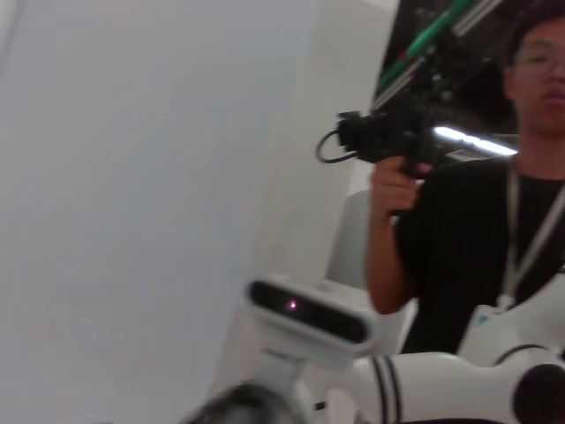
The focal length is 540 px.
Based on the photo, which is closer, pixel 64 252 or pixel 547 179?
pixel 64 252

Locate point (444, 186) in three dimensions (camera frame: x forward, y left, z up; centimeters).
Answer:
(89.8, -27.9, 4.6)

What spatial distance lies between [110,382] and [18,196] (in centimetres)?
24.3

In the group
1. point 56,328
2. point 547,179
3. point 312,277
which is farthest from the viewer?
point 312,277

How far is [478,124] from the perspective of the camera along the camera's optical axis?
139.31 inches

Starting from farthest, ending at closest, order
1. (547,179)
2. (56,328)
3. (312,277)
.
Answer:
(312,277), (547,179), (56,328)

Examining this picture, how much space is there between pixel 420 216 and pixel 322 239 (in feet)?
1.580

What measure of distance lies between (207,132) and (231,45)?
0.115 m

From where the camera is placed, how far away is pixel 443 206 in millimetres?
887

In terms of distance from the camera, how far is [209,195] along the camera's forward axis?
2.180 ft

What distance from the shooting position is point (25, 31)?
0.641 metres

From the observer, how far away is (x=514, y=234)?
804 mm

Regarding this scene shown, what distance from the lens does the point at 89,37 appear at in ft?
2.141

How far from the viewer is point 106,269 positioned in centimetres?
64.1

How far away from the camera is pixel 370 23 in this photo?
129.6 cm

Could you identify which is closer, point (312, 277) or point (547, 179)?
point (547, 179)

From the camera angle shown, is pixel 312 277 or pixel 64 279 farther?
pixel 312 277

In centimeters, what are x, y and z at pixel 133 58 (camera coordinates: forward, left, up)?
(66.0, 17.4, 19.0)

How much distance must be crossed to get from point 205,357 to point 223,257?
0.123m

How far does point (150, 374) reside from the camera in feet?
2.134

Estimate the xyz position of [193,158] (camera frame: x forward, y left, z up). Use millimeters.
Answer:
(664, 102, 69)

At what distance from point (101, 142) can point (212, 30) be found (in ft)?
0.646

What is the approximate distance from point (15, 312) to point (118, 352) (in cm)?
12.4
